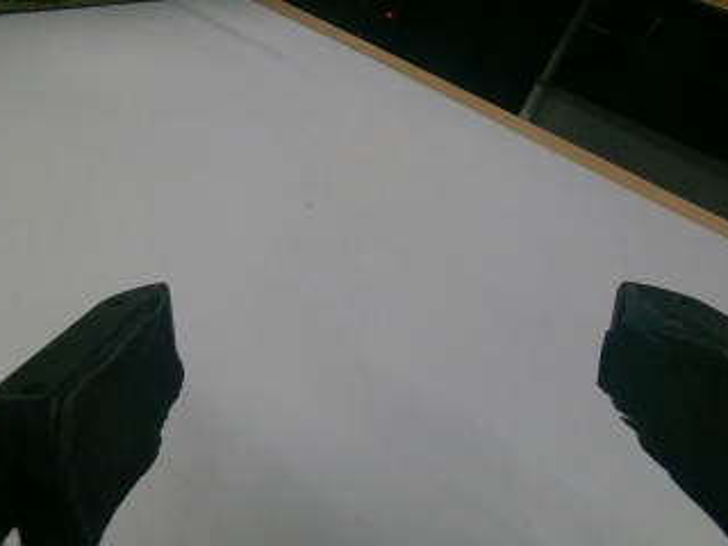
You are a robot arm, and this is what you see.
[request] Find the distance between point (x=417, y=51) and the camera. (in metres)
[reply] 1.801 metres.
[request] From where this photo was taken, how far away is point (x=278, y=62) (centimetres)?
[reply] 38.1 centimetres.
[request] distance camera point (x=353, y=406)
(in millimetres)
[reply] 176 millimetres.
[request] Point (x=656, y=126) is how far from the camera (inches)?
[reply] 58.6 inches.
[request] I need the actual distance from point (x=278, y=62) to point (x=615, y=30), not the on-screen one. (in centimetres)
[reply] 142.4 centimetres.
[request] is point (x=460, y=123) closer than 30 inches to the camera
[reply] Yep.
